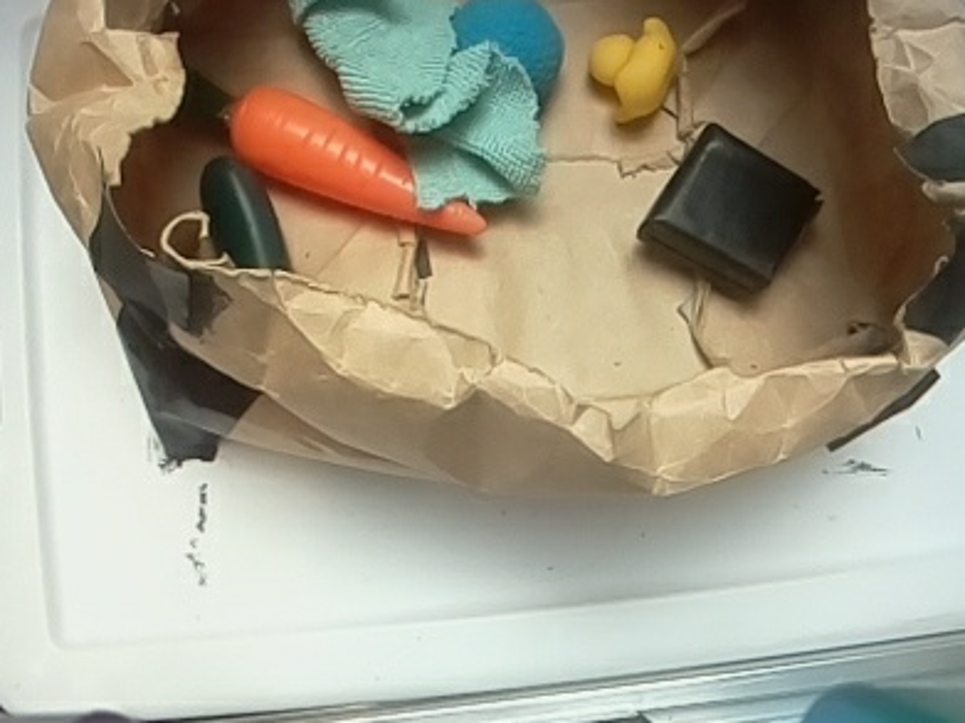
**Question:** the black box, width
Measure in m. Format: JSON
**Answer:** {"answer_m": 0.049}

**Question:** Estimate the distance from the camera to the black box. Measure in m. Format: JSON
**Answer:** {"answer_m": 0.277}

